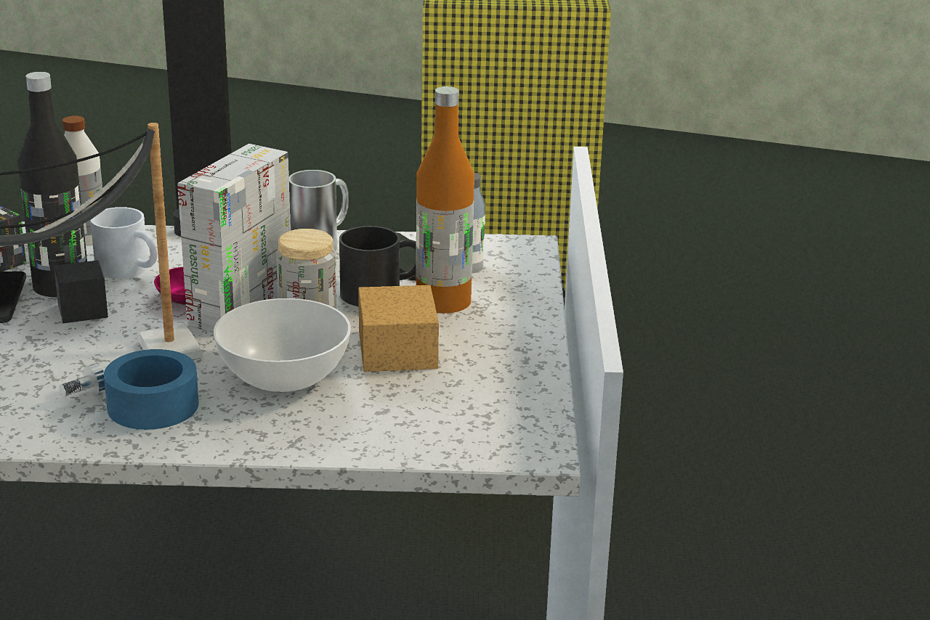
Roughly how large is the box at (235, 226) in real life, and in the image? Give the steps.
True size ≈ 19.9 cm
Edges: (231, 153), (241, 305)
Size in pixels = √((241 - 231)² + (305 - 153)²) = 152 px
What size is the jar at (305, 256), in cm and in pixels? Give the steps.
True size ≈ 9.4 cm
Edges: (305, 228), (306, 299)
Size in pixels = √((306 - 305)² + (299 - 228)²) = 71 px
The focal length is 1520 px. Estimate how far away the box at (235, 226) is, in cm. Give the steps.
Distance from the camera = focal length · true size / size in pixels = 1520 · 19.9 / 152 = 199.0 cm
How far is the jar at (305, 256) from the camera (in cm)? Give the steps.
Distance from the camera = focal length · true size / size in pixels = 1520 · 9.4 / 71 = 201.2 cm
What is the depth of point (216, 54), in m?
3.287
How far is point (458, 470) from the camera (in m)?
1.696
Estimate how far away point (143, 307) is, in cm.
203.4
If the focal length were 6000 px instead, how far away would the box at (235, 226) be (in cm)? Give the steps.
Distance from the camera = focal length · true size / size in pixels = 6000 · 19.9 / 152 = 785.5 cm
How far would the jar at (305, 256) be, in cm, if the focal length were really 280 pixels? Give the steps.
Distance from the camera = focal length · true size / size in pixels = 280 · 9.4 / 71 = 37.1 cm
